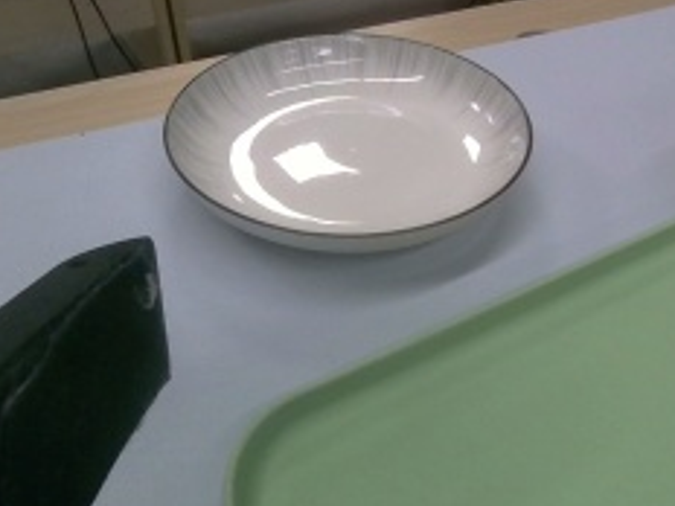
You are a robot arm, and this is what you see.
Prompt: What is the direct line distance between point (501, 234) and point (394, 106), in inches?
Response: 4.3 inches

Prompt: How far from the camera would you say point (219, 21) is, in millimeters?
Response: About 1773 millimeters.

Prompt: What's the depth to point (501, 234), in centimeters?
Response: The depth is 29.6 centimeters.

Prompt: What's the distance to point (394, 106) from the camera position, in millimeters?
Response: Close to 362 millimeters.

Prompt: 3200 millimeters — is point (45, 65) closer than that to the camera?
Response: yep

